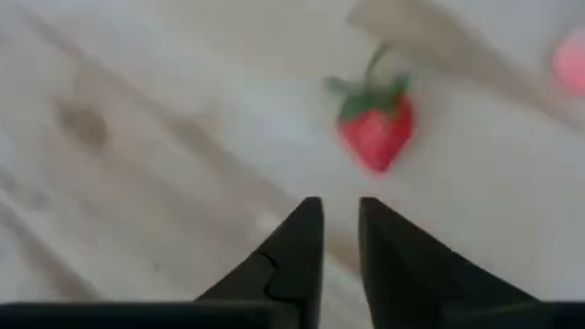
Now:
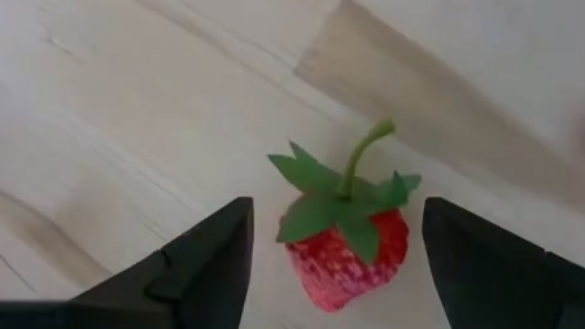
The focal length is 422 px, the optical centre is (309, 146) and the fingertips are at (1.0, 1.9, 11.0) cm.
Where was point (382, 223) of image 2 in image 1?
[396, 102]
